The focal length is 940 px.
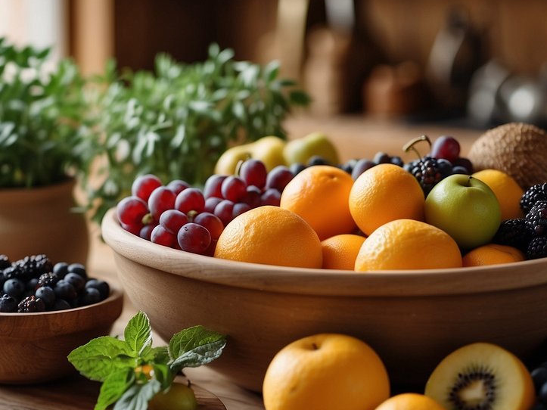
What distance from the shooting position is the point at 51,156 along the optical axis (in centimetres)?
146

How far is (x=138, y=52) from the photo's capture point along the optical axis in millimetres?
3785

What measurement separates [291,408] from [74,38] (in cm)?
307

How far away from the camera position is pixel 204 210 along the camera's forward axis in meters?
1.11

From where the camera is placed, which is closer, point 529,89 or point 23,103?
point 23,103

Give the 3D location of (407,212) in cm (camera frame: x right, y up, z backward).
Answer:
(15, -1, -103)

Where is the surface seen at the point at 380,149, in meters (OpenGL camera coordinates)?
(0.35, 0.18, -3.06)

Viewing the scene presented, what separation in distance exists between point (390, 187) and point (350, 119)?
242 centimetres

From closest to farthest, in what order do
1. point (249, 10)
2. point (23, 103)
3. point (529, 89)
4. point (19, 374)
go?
point (19, 374) < point (23, 103) < point (529, 89) < point (249, 10)

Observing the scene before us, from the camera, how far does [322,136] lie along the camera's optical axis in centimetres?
141

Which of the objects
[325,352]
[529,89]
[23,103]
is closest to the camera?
[325,352]

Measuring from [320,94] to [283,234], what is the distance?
2.61 m

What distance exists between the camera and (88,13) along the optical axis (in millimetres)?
3675

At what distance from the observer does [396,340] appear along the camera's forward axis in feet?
3.04

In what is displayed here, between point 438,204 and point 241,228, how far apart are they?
22 centimetres

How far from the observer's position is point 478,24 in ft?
11.6

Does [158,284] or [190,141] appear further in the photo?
[190,141]

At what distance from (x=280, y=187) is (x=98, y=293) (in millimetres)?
261

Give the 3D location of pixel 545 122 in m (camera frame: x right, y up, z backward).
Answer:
(0.86, 0.26, -2.98)

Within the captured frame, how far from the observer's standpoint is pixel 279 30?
12.1 feet

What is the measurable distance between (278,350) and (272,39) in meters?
2.97

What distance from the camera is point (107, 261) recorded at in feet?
5.57
